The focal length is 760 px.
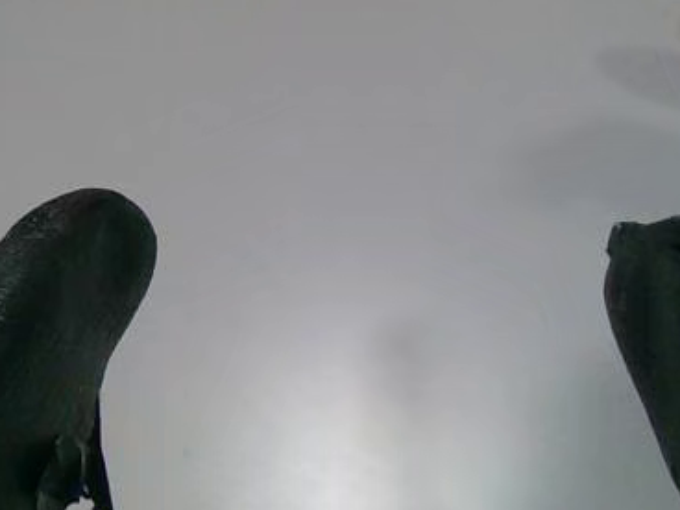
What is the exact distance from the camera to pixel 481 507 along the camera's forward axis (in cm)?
21.1

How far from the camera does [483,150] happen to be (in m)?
0.319

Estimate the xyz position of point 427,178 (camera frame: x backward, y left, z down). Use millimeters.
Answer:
(-311, -36, -31)

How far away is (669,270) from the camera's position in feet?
0.292

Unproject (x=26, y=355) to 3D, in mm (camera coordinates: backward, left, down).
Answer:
(-69, 29, 9)

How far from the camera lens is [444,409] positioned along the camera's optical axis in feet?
0.765

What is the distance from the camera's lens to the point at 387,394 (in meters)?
0.240

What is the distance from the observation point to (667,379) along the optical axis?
0.091 metres

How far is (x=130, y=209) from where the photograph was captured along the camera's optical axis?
0.098 m

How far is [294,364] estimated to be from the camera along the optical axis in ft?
0.828

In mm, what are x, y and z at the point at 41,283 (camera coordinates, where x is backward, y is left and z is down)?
(-74, 29, 3)

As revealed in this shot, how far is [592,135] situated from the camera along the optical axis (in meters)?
0.316

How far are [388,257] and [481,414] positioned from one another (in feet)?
0.239
